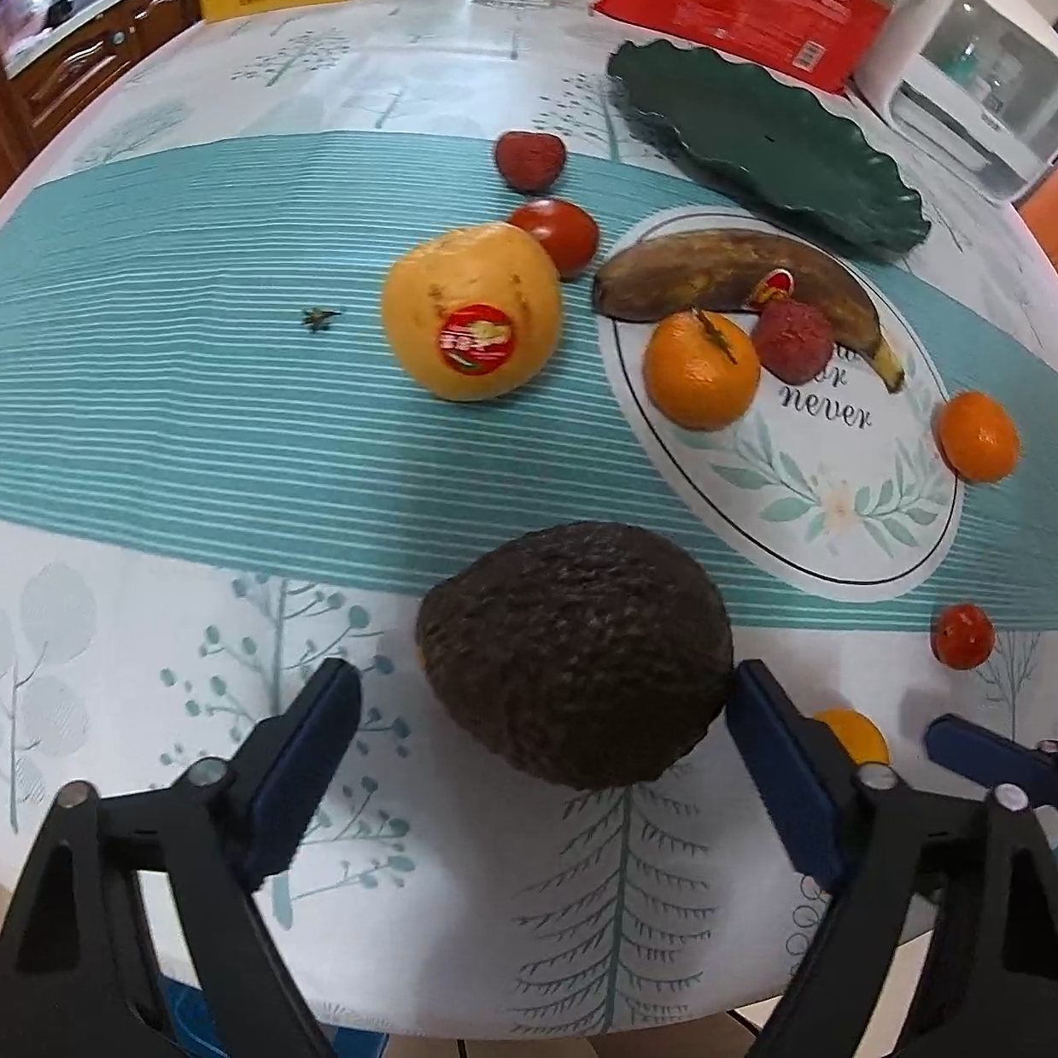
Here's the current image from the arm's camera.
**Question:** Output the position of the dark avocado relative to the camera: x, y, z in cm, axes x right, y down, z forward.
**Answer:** 0.8, 2.2, 9.3

